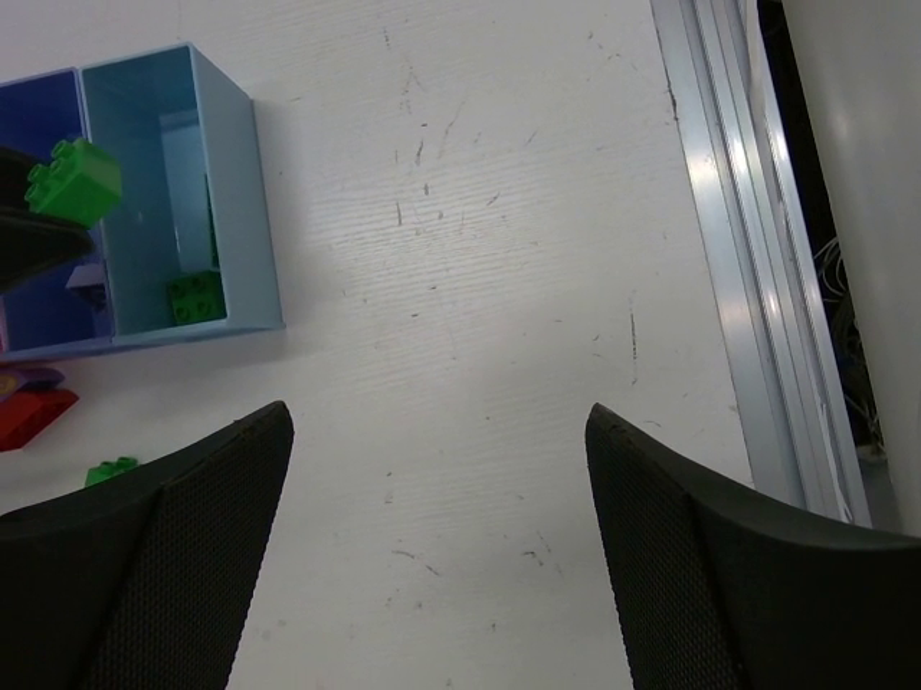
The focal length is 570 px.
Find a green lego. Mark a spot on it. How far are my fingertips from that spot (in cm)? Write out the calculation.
Where the fingertips would meet: at (436, 416), depth: about 14.9 cm
Green lego: at (78, 187), depth: about 24.0 cm
Ahead = object depth - fingertip depth = 24.0 - 14.9 = 9.1 cm
Right of the fingertips: about -15.8 cm
Down from the fingertips: about -8.8 cm
Distance = sqrt(ahead^2 + right^2 + down^2) = sqrt(9.1^2 + (-15.8)^2 + (-8.8)^2) = 20.2 cm
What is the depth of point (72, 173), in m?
0.238
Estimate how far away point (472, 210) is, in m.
0.375
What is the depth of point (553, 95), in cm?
36.8
